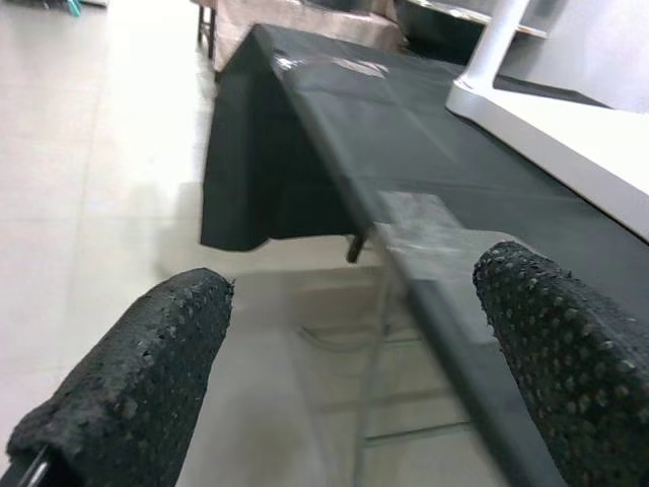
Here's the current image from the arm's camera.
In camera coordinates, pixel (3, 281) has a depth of 40.3 inches.
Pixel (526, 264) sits 3.4 inches from the camera.
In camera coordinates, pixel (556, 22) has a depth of 44.5 inches.
